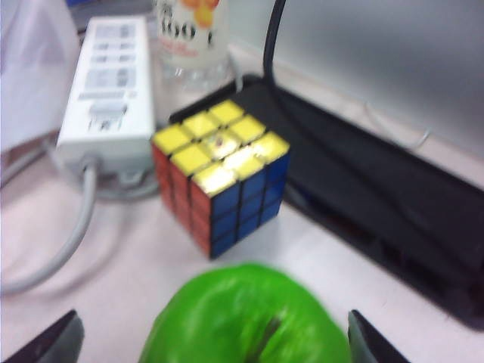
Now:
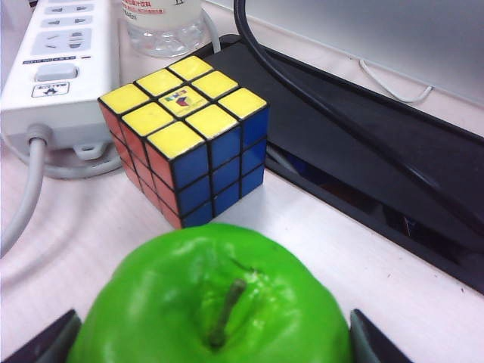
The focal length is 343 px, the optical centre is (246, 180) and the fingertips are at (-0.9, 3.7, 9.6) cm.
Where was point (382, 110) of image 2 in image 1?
[383, 153]
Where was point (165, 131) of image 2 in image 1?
[206, 172]
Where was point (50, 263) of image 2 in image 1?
[95, 278]
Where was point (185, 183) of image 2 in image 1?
[218, 216]
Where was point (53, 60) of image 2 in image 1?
[104, 96]
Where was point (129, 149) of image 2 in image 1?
[171, 184]
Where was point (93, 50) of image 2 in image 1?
[138, 88]
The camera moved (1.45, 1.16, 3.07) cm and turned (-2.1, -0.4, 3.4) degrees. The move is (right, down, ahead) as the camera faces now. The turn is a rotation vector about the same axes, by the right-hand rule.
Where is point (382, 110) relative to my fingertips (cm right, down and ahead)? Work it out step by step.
Same point in image 1: (383, 153)
Lens distortion: small
Without the rotation = (383, 153) rotated by (2.1, 0.4, -3.4) degrees = (384, 132)
Disparity in y = 132 - 110 = 22 px
Pixels from centre = 132 - 180 = -48 px
Depth = (focal length * move down - pixels from centre * move ahead) / disparity = (343 * 1.16 - (-48) * 3.07) / 22 = (397.88 - (-147.36)) / 22 = 545.24 / 22 = 24.8 cm
Right of the camera = (x - centre x) * depth / focal length = (382 - 246) * 24.8 / 343 = 9.8 cm
Down from the camera = (y - centre y) * depth / focal length = (110 - 180) * 24.8 / 343 = -5.1 cm
From the fingertips = (right, down, depth) - fingertips = (9.8, -5.1, 24.8) - (-0.9, 3.7, 9.6) = (10.7, -8.8, 15.2) cm
Would the fingertips close on that exact spot? no
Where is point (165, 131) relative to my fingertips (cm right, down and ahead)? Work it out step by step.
Same point in image 1: (206, 172)
Lens distortion: small
Without the rotation = (206, 172) rotated by (2.1, 0.4, -3.4) degrees = (208, 162)
Disparity in x = 208 - 165 = 43 px
Pixels from centre = 208 - 246 = -38 px
Depth = (focal length * move right - pixels from centre * move ahead) / disparity = (343 * 1.45 - (-38) * 3.07) / 43 = (497.35 - (-116.66)) / 43 = 614.01 / 43 = 14.3 cm
Right of the camera = (x - centre x) * depth / focal length = (165 - 246) * 14.3 / 343 = -3.4 cm
Down from the camera = (y - centre y) * depth / focal length = (131 - 180) * 14.3 / 343 = -2.0 cm
From the fingertips = (right, down, depth) - fingertips = (-3.4, -2.0, 14.3) - (-0.9, 3.7, 9.6) = (-2.5, -5.7, 4.7) cm
Would the fingertips close on that exact spot? no
